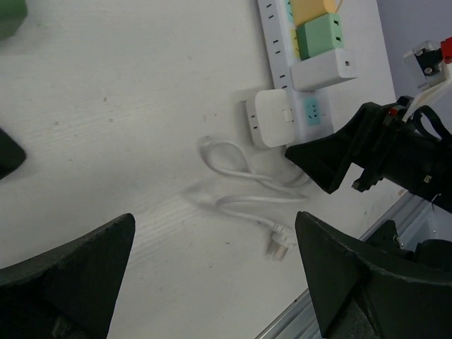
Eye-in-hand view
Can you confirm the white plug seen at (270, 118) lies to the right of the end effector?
Yes
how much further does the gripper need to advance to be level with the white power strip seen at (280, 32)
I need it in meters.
0.261 meters
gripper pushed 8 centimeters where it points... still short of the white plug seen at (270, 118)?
Yes
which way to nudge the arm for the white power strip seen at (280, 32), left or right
Right
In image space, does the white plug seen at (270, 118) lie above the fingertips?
Yes
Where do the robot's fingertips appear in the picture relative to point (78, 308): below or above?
Above
